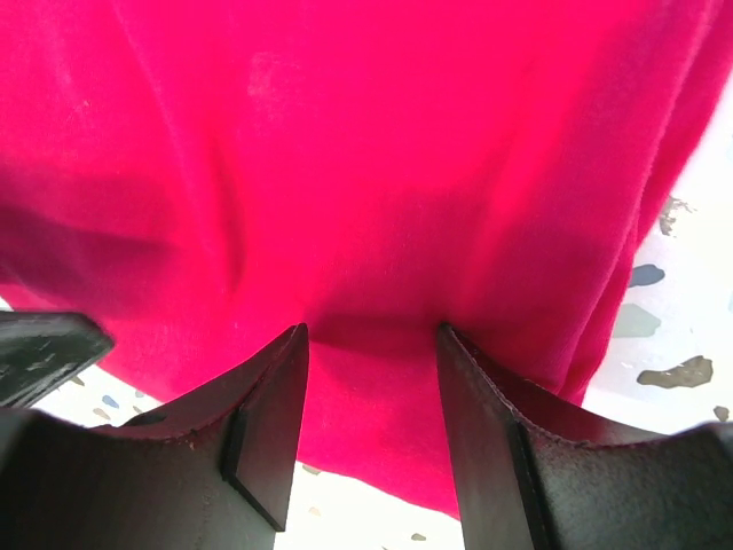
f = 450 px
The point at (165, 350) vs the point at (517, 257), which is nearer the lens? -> The point at (517, 257).
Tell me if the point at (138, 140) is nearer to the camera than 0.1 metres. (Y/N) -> N.
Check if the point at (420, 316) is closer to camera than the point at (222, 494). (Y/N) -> N.
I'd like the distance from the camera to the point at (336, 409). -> 0.172 metres.
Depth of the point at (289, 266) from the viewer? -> 0.147 metres.
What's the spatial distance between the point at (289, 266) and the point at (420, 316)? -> 0.046 metres.
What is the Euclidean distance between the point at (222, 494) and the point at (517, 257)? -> 0.089 metres.
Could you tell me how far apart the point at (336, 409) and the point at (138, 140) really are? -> 0.116 metres.
